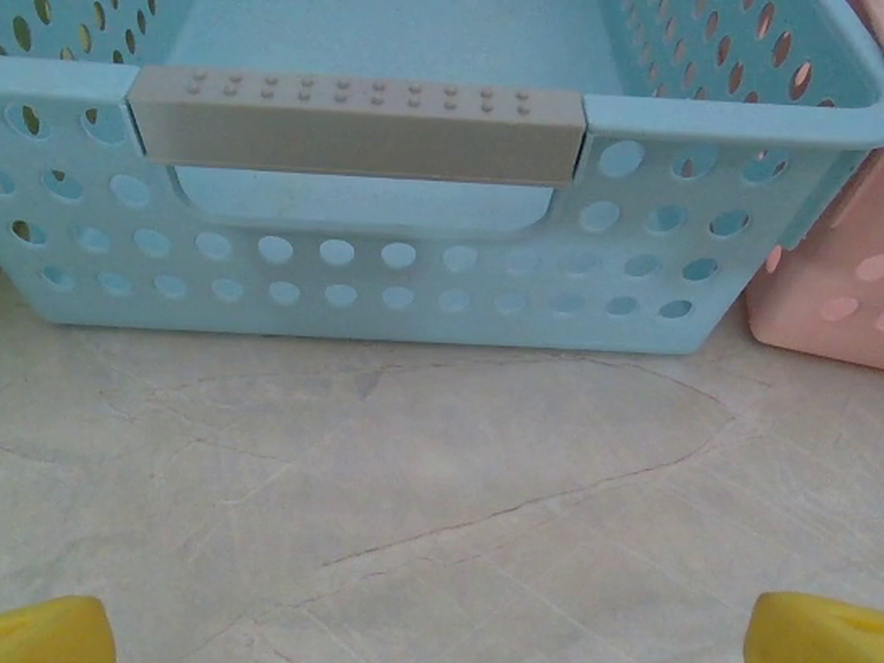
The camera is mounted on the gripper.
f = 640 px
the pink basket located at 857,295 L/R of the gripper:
Right.
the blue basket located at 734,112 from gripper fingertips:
0.104 meters.
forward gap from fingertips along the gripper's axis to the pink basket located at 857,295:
0.088 meters.
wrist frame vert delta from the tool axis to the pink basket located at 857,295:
Up: 0.023 meters.
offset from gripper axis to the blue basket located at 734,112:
Right: 0.056 meters / up: 0.068 meters.
